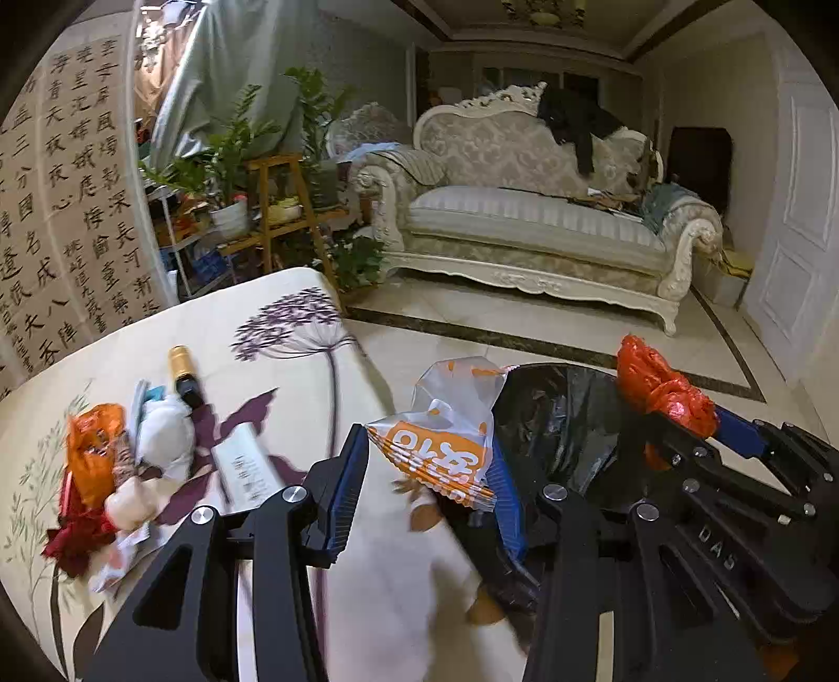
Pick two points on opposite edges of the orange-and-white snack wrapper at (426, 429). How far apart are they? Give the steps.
True size ≈ 4.6 cm
Edges: (369, 424), (492, 435)
Size in the image = √((492 − 369)² + (435 − 424)²) = 123 px
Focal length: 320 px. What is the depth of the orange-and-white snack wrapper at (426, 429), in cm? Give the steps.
Depth = focal length × true size / size in the image = 320 × 4.6 / 123 = 12.0 cm
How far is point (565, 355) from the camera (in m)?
1.211
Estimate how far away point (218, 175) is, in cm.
87.1
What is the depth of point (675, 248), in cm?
109.4
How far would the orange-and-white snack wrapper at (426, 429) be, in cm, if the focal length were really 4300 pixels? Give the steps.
Depth = focal length × true size / size in the image = 4300 × 4.6 / 123 = 160.8 cm
